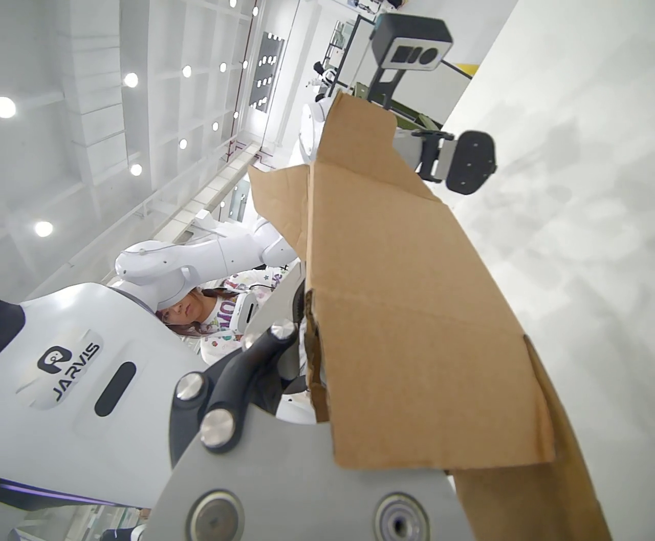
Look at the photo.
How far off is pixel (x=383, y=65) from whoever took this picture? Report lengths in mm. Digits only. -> 221
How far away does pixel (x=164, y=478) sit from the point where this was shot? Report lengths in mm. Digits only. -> 300
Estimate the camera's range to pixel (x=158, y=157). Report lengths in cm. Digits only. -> 470.8
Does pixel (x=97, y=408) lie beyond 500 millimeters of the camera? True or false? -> False.
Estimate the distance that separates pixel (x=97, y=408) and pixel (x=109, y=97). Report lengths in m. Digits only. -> 5.209
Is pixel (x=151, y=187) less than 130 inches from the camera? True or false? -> False.
